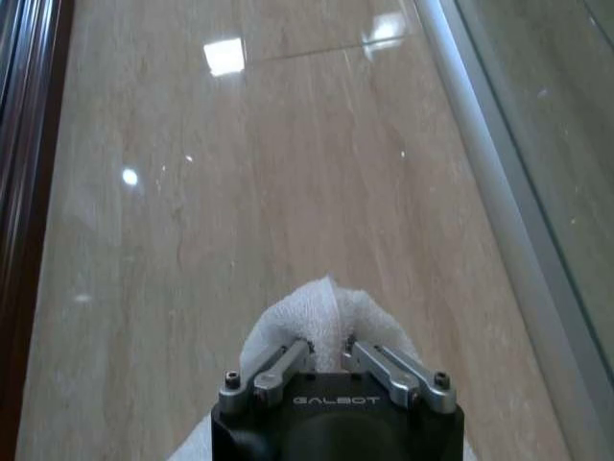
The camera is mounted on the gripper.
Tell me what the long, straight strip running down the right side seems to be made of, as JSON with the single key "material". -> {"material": "metal"}
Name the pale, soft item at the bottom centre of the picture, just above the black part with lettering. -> A white cloth
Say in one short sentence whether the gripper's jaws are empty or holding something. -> The jaws are holding something.
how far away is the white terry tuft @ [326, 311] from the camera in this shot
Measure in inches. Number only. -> 7.2
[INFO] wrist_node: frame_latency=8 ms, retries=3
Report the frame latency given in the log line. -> 8 ms
